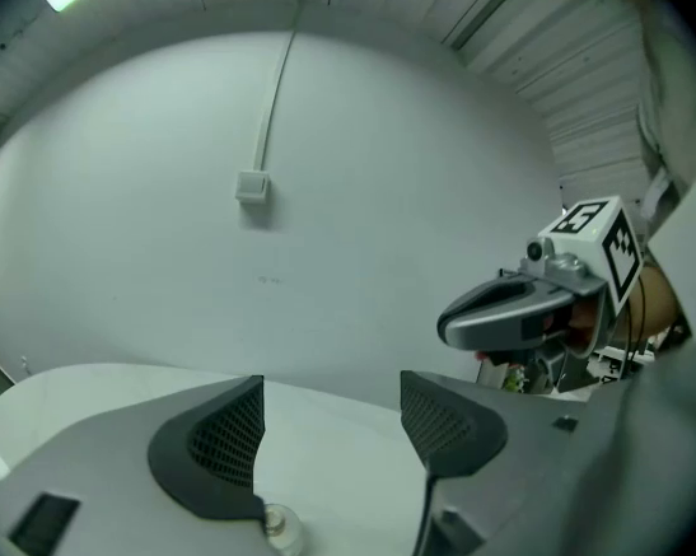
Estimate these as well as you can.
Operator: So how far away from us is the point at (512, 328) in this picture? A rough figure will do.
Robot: Around 10 centimetres.
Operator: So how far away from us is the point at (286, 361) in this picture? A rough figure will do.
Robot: Around 56 centimetres.
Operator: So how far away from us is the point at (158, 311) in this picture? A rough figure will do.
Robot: Around 46 centimetres.
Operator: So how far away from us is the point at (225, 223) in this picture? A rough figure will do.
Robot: Around 50 centimetres.
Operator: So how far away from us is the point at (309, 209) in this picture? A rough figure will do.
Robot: Around 56 centimetres.
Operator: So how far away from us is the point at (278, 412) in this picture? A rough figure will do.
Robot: Around 41 centimetres.
